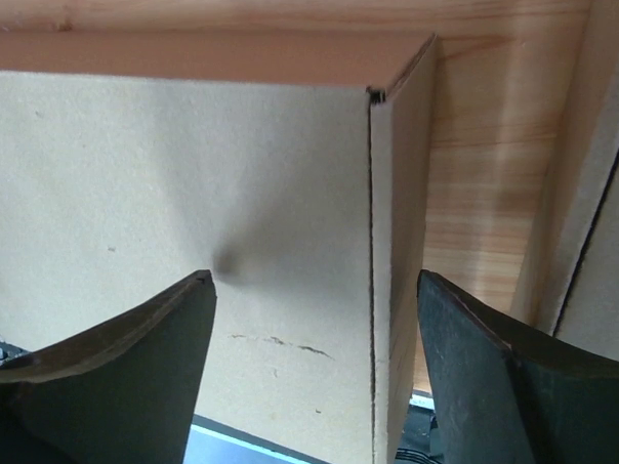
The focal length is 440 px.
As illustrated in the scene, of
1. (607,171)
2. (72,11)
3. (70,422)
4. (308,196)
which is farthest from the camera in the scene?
(72,11)

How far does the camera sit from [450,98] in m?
0.149

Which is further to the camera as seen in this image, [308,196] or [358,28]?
[358,28]

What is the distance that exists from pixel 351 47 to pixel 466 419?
0.106 m

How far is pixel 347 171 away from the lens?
109 millimetres

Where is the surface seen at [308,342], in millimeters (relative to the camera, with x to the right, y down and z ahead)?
(0, 39, 156)

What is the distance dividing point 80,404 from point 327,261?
7.6cm

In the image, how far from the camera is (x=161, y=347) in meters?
0.101

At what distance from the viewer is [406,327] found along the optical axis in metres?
0.174

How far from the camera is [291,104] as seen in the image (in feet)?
0.343

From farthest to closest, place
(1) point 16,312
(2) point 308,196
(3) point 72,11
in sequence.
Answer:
(1) point 16,312 → (3) point 72,11 → (2) point 308,196

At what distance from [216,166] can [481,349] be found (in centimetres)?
8.3

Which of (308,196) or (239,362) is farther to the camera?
(239,362)

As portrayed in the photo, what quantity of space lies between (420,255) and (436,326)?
0.198 feet

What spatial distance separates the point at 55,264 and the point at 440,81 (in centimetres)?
18.2

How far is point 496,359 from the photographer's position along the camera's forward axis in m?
0.081

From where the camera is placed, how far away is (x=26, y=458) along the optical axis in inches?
2.33

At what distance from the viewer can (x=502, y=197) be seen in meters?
0.162

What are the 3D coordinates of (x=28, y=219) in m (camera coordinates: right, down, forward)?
(-0.120, -0.005, 0.189)

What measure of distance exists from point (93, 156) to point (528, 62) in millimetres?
142

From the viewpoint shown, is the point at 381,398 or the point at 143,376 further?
the point at 381,398

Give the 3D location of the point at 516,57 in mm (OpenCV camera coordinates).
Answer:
(64, -54, 134)

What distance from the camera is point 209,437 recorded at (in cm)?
39.7
